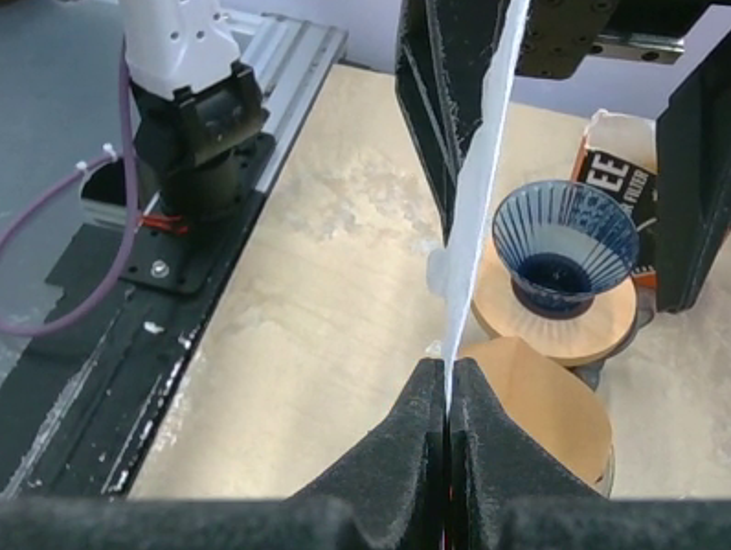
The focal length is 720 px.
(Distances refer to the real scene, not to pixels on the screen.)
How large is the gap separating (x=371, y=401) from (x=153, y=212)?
0.817ft

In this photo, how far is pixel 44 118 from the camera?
2.351 ft

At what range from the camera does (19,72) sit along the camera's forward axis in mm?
759

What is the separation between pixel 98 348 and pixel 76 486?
0.107 m

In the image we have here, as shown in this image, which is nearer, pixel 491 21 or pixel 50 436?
pixel 491 21

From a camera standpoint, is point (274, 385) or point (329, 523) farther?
point (274, 385)

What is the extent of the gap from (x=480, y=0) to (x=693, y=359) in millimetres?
497

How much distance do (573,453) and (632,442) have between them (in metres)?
0.224

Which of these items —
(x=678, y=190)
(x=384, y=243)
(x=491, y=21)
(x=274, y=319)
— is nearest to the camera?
(x=491, y=21)

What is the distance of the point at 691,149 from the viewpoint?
0.693 ft

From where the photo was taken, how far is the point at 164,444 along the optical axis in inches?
20.46

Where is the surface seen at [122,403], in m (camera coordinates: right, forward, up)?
(-0.172, 0.535, -0.092)

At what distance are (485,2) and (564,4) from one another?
1.69 inches

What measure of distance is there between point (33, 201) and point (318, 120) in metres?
0.271

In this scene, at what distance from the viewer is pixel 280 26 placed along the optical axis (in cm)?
83.3

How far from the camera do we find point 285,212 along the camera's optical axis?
26.13 inches

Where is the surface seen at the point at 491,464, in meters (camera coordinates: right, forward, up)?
(0.016, 0.088, -0.024)

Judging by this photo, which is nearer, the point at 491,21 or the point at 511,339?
the point at 491,21

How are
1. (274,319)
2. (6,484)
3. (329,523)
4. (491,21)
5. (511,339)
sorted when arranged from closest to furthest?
(329,523), (491,21), (511,339), (6,484), (274,319)

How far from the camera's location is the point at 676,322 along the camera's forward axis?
0.601m

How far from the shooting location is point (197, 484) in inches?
19.77

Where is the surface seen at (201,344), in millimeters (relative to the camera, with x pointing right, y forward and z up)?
(-125, 572, -54)

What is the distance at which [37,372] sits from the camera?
1.785 feet
